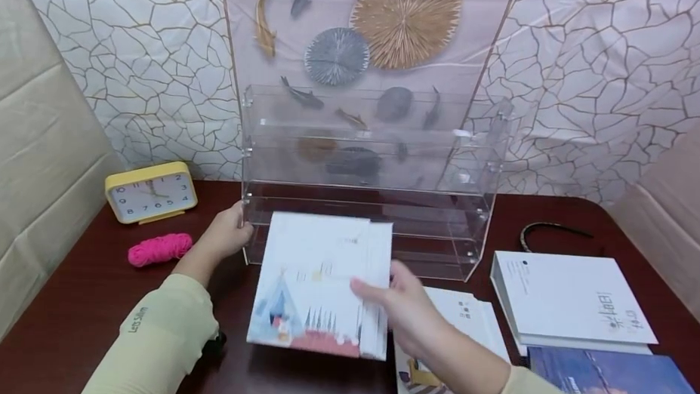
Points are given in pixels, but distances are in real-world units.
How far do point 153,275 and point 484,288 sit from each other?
1.767 ft

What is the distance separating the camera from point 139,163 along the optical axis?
0.715 metres

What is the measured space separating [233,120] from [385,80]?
10.94 inches

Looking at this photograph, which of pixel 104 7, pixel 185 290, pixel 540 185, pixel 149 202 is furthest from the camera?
pixel 540 185

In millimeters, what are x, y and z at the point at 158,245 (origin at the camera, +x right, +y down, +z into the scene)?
(-314, 89, 568)

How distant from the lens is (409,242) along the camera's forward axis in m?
0.695

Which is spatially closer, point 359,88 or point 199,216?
point 359,88

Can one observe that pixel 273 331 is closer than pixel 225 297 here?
Yes

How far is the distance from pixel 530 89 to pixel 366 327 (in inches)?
18.87

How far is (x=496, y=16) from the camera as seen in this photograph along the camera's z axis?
1.723ft

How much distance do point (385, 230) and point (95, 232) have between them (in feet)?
1.741

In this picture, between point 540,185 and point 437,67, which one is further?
point 540,185

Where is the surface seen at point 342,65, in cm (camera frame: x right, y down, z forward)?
(-1.2, -22.8, 56.5)

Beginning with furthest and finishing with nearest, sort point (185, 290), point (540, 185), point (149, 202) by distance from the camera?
1. point (540, 185)
2. point (149, 202)
3. point (185, 290)

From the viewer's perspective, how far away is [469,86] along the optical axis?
60.4cm

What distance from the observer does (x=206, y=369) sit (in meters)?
0.470

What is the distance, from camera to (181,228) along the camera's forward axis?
65.2 centimetres

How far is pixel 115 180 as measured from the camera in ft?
1.962

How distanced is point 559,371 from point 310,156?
51.4cm

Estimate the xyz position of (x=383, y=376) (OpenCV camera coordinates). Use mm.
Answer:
(42, 258, 493)

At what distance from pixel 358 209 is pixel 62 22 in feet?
1.917

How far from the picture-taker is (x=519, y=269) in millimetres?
603

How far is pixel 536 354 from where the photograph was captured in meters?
0.513
